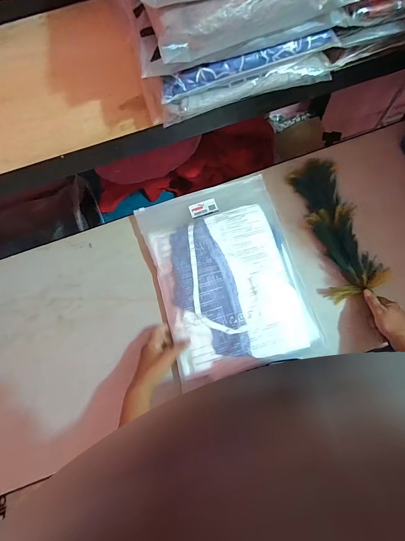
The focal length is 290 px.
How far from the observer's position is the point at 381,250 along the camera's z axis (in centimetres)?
70.4

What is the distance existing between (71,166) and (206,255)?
839 mm

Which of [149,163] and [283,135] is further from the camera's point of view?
[283,135]

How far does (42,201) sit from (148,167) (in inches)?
21.13

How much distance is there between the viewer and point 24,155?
533 millimetres

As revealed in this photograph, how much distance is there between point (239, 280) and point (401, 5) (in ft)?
1.664

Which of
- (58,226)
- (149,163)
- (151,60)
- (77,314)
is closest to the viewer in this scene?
(151,60)

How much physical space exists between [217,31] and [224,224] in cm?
32.8

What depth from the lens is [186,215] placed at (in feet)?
2.096

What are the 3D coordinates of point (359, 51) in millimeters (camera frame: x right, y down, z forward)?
(268, -372, 468)

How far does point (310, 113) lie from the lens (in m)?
1.099

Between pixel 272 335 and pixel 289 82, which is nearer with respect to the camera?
pixel 289 82

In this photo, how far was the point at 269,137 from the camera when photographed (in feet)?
3.196

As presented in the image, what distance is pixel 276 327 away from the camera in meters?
0.567

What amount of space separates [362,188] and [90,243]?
25.90 inches

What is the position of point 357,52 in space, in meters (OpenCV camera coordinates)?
(0.267, -0.371, 0.470)

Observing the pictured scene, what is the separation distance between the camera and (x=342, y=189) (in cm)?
71.4

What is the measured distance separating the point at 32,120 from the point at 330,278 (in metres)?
0.653

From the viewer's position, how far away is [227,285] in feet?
1.910

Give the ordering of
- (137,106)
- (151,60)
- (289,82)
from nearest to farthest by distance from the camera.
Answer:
(151,60)
(289,82)
(137,106)

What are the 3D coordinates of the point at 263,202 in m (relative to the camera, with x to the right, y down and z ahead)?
(0.137, -0.152, 0.640)

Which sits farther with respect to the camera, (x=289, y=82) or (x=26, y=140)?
(x=26, y=140)

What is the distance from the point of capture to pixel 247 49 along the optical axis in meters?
0.414
